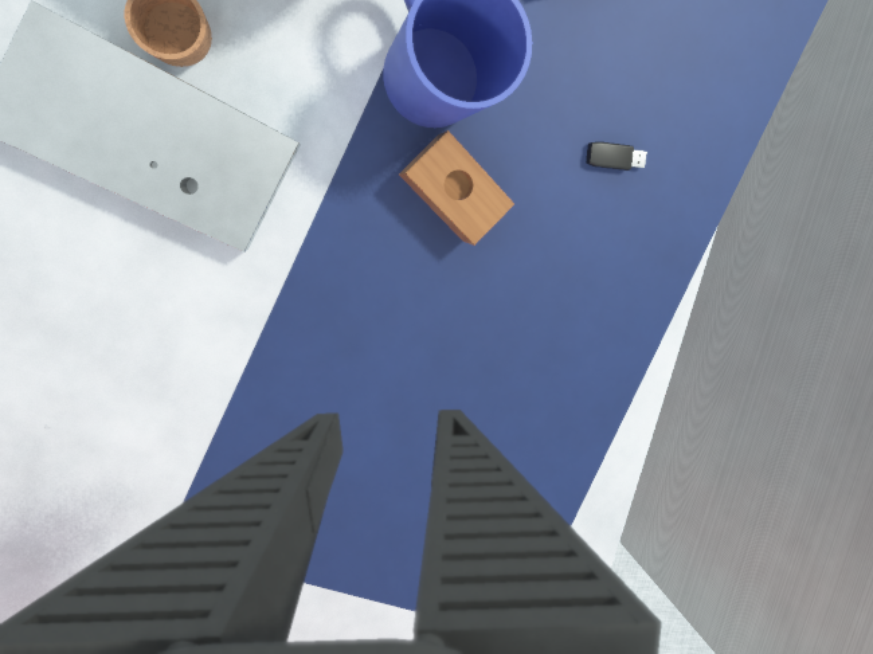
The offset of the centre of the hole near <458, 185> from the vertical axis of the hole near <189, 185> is 6.3 inches.
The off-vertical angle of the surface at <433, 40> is 90 deg.
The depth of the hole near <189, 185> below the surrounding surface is 0.7 inches.
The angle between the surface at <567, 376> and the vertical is 90 deg.
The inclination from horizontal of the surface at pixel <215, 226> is 0 deg.
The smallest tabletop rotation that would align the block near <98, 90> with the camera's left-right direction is 27 deg.
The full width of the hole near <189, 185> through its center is 0.4 inches.
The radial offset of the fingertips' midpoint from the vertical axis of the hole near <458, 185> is 3.9 inches.
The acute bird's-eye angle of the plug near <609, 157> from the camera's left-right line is 4 deg.
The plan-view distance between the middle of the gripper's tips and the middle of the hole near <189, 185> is 4.4 inches.
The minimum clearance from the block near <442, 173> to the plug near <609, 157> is 2.8 inches.
